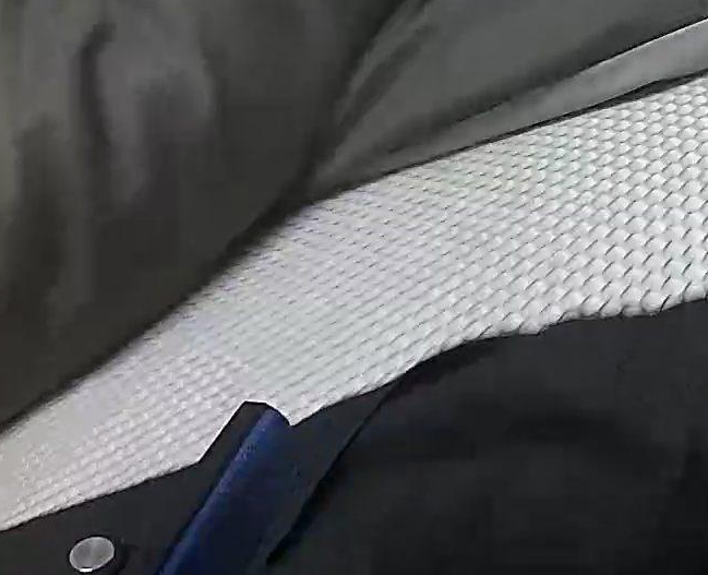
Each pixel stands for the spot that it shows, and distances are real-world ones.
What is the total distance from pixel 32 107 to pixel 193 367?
0.159 metres

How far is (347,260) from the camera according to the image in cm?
34.3

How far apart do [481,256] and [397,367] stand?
65mm

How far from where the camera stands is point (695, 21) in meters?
0.295

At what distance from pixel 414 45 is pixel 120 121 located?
0.540ft

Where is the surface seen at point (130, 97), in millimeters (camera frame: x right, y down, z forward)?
(-119, -92, 323)

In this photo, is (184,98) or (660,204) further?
(184,98)

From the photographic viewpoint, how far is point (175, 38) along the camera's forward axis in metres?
0.325

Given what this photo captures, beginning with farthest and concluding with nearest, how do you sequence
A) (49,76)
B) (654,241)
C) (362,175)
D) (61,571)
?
(362,175), (49,76), (654,241), (61,571)

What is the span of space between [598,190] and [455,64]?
10.9cm

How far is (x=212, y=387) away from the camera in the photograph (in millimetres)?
330

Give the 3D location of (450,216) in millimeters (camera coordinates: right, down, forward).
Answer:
(48, -35, 329)

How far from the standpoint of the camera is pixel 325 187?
0.384m

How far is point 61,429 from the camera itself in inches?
14.61

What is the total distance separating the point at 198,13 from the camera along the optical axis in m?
0.325

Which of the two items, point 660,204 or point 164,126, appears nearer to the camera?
point 660,204

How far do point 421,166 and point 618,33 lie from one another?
13.0 centimetres

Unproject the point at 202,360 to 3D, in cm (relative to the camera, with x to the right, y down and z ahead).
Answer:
(-8.1, 3.8, 34.6)

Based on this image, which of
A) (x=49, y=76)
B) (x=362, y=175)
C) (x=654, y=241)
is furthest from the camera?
(x=362, y=175)

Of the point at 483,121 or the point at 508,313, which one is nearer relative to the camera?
the point at 508,313

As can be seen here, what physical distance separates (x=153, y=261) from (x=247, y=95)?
10.4 centimetres

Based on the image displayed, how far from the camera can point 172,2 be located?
0.324m

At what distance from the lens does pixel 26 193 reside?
12.70 inches
